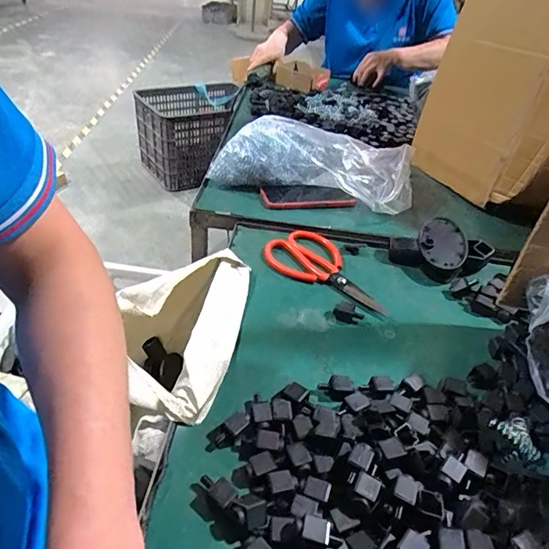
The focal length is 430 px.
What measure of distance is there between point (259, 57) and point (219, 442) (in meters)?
1.112

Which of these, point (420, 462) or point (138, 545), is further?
point (420, 462)

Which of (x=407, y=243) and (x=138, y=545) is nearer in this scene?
(x=138, y=545)

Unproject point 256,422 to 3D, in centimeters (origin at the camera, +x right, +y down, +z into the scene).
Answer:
(-1.7, 13.5, 39.5)

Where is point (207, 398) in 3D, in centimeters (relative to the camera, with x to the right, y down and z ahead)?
(-6.5, 12.1, 42.0)

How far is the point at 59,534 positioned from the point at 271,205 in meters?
0.552

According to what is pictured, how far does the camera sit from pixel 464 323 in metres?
0.549

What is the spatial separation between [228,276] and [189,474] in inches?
10.33

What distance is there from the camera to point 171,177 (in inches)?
78.70

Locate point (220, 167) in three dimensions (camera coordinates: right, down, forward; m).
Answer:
(-0.092, -0.182, 0.732)

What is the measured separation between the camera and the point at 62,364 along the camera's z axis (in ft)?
0.902

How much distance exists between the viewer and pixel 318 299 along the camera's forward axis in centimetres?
55.0

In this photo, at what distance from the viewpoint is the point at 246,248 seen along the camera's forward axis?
60.6 cm

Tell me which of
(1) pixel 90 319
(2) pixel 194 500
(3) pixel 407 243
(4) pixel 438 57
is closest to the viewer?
(1) pixel 90 319

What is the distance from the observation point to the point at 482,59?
74.0 centimetres

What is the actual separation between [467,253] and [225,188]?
1.294 ft

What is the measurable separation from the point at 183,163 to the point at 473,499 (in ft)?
6.185

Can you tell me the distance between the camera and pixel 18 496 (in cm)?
34.3

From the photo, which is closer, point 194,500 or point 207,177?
point 194,500

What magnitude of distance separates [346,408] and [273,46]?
3.650ft

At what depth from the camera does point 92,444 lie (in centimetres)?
25.7

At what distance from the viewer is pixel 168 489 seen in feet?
1.152

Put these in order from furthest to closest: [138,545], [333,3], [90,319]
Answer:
[333,3] → [90,319] → [138,545]
